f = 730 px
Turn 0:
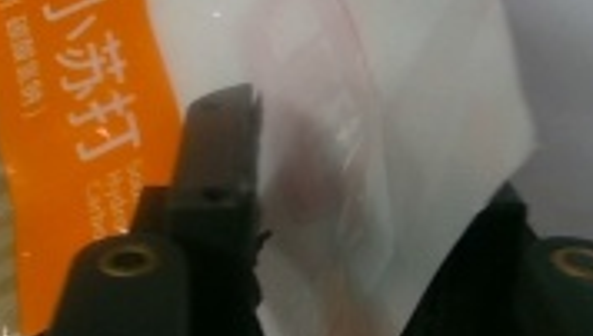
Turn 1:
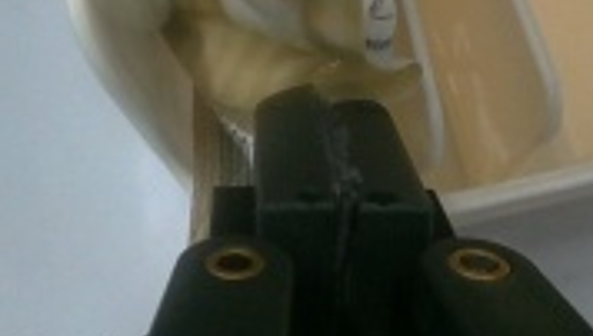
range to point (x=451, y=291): 7.1 centimeters
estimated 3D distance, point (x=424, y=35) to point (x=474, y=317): 11.6 centimeters
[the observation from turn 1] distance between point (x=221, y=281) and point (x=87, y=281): 10.3 centimeters
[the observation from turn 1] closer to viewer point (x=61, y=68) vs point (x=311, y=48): point (x=311, y=48)
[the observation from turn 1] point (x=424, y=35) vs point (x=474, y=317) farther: point (x=424, y=35)
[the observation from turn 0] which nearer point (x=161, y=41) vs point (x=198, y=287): point (x=198, y=287)
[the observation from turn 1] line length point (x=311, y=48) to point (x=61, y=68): 10.6 centimeters
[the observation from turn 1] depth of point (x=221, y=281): 7.1 centimeters
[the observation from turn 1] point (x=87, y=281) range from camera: 16.4 centimeters
